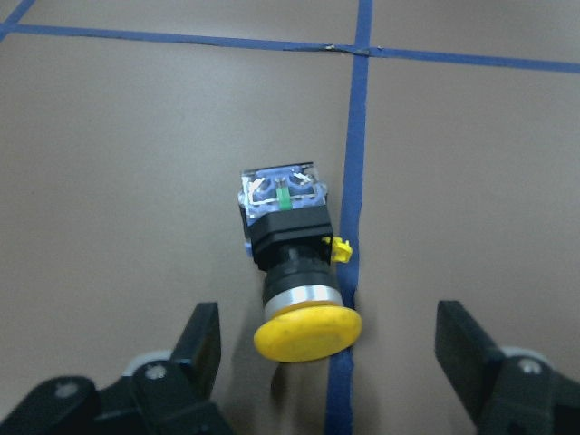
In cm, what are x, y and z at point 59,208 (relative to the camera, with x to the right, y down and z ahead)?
(-11.7, -0.4, 20.7)

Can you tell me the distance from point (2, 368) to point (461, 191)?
216 mm

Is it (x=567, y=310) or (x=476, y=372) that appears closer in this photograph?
(x=476, y=372)

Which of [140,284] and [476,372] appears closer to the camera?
[476,372]

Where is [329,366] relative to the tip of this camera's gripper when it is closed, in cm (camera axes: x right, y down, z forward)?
(0.1, 2.0, 0.6)

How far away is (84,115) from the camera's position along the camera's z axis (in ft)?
0.800

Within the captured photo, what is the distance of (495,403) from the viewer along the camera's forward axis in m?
0.084

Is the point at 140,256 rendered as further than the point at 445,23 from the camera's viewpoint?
No

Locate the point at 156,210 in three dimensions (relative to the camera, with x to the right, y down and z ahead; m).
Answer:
(-0.069, -0.003, 0.207)

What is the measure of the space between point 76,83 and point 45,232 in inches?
4.27

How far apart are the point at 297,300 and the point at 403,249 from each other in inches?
2.70

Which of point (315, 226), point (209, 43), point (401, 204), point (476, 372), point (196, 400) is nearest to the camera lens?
point (196, 400)

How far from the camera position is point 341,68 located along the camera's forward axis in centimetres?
26.7

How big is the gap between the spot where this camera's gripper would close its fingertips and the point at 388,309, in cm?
3.3

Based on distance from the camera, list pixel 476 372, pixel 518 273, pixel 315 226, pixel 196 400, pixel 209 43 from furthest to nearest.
pixel 209 43 > pixel 518 273 > pixel 315 226 > pixel 476 372 > pixel 196 400

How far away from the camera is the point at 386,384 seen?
0.530ft

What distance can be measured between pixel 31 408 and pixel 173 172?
0.144 m

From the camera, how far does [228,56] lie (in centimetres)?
27.4

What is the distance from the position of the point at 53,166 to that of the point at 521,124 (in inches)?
10.10

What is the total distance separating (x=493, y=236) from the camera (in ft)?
0.648

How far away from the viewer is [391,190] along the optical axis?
21.3 centimetres

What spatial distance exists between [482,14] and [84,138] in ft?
0.904

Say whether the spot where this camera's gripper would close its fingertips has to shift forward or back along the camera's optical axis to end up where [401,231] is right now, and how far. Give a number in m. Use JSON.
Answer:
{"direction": "forward", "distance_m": 0.040}

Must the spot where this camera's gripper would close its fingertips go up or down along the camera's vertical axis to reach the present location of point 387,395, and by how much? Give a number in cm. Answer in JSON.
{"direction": "down", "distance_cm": 2.9}

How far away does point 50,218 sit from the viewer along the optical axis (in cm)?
20.4

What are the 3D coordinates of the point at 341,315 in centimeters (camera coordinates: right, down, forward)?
(1.5, 3.4, 14.5)

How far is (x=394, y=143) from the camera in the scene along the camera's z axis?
23.1 cm
